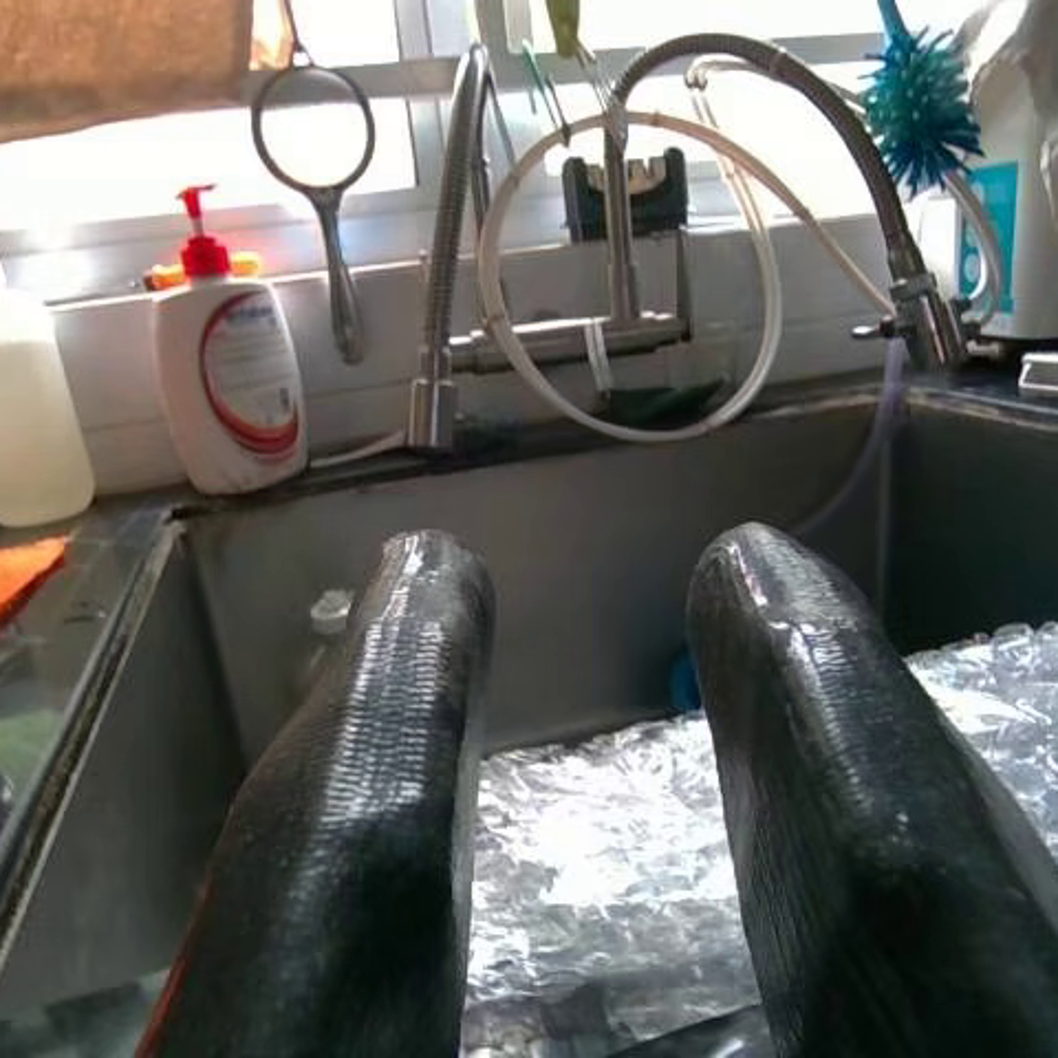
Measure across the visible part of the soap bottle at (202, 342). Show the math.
Actual span ≈ 8.2 cm
Edges: (154, 355), (285, 322)
Span in the image = √((285 - 154)² + (355 - 322)²) = 135 px
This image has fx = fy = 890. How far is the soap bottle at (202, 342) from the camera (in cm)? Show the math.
Distance from the camera = focal length · actual span / span in the image = 890 · 8.2 / 135 = 54.1 cm
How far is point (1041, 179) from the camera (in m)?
0.567
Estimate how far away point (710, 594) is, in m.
0.094
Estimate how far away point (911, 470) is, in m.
0.645
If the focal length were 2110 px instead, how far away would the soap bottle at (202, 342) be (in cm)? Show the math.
Distance from the camera = focal length · actual span / span in the image = 2110 · 8.2 / 135 = 128.2 cm
